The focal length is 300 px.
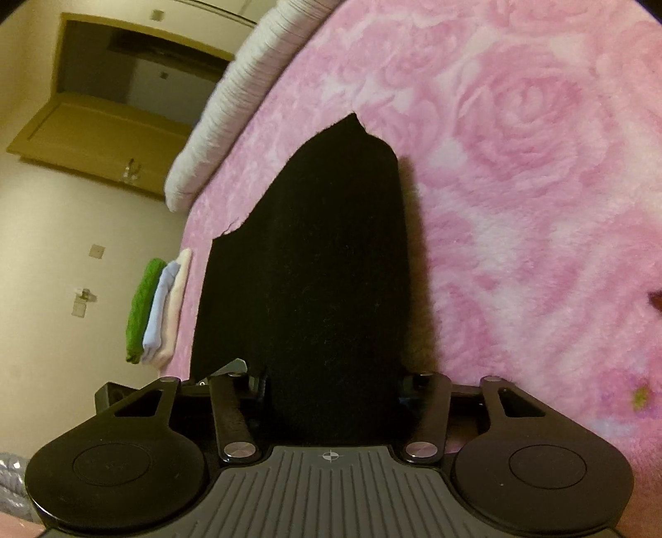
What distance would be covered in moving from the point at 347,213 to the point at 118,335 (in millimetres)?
1795

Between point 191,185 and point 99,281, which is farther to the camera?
point 99,281

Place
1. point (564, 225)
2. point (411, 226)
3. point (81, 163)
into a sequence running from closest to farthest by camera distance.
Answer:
point (564, 225) < point (411, 226) < point (81, 163)

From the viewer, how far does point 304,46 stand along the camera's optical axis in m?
0.50

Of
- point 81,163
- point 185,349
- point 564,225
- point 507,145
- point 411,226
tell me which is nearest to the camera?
point 564,225

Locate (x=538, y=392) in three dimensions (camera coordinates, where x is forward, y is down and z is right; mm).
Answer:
(80, 39, 73)

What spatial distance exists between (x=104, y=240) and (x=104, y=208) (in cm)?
22.6

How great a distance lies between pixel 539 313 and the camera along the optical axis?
8.9 cm

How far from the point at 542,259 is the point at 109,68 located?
11.392 feet

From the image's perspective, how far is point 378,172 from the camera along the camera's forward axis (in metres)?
0.13

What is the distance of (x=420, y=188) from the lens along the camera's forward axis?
0.523ft

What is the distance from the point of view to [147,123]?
5.565ft

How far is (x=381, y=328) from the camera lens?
101 mm

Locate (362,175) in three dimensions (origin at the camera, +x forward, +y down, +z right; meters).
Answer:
(0.131, -0.048, 0.016)

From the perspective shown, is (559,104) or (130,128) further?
(130,128)

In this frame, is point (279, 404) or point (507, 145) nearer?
point (279, 404)

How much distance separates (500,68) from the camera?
12.2cm

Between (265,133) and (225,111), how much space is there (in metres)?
0.23

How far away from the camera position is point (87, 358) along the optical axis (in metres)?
1.26

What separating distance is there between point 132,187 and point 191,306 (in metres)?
1.59

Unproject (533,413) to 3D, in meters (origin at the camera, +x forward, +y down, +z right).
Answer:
(0.062, 0.036, 0.055)

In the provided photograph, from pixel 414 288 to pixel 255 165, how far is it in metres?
0.48

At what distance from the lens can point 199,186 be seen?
0.90m
